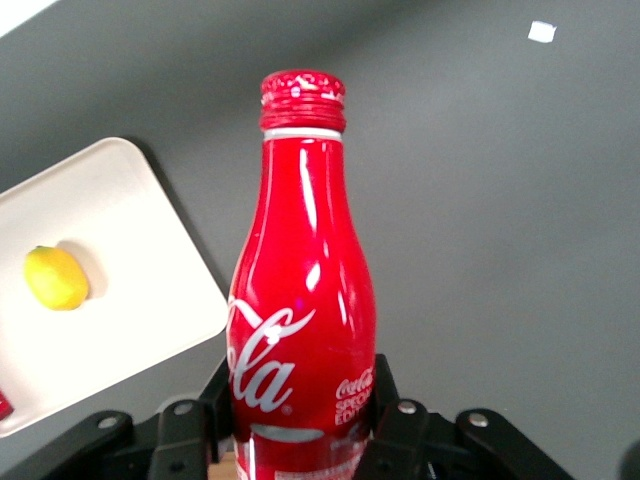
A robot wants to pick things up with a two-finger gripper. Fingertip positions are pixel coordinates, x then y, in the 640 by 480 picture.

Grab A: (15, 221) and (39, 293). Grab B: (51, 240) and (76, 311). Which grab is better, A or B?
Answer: B

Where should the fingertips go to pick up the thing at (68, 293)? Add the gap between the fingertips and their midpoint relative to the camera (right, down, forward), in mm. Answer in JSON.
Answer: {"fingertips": [[54, 241], [69, 312]], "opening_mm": 89, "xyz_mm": [-317, 45, 460]}

